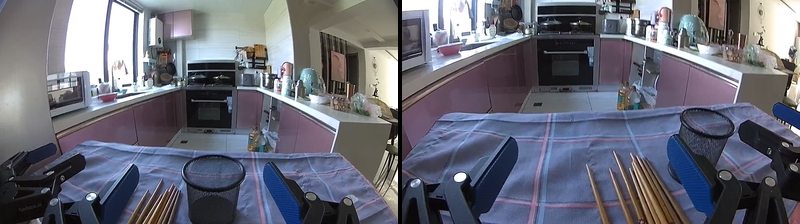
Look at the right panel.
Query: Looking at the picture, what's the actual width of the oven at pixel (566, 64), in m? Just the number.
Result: 0.79
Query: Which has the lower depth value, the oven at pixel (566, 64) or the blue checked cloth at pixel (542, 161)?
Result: blue checked cloth
